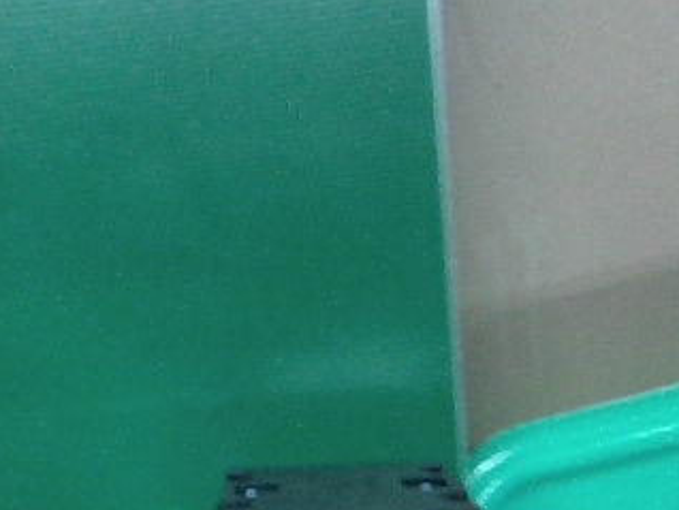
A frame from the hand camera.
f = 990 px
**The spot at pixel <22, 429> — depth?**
Looks like 17.7 centimeters.

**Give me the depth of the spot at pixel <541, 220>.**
The camera is 25.8 centimeters from the spot at pixel <541, 220>.

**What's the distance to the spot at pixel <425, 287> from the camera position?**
Looks like 18.7 centimeters.

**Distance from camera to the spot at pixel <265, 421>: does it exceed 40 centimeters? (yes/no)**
No.

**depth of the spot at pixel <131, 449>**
Depth: 18.0 centimeters.

